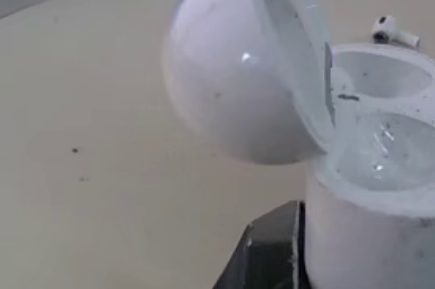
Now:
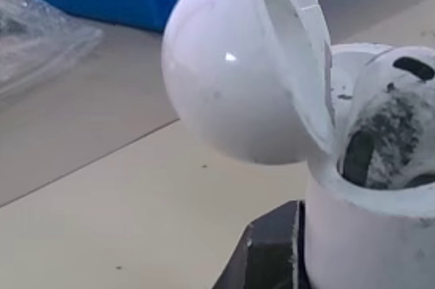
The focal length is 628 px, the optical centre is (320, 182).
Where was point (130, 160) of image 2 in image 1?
out of view
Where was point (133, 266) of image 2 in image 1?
out of view
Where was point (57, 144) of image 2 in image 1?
out of view
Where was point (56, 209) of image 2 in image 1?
out of view
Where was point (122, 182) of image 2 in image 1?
out of view
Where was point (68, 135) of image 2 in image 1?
out of view
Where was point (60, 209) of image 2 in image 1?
out of view
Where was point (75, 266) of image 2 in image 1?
out of view
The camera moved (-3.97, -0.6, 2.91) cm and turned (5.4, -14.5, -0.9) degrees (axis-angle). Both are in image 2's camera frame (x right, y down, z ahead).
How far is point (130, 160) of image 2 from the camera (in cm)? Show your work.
In image 1: out of view, so can't triangulate
Depth by eye ≈ 27.5 cm
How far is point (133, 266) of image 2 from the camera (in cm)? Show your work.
In image 1: out of view, so can't triangulate
Depth by eye ≈ 21.0 cm
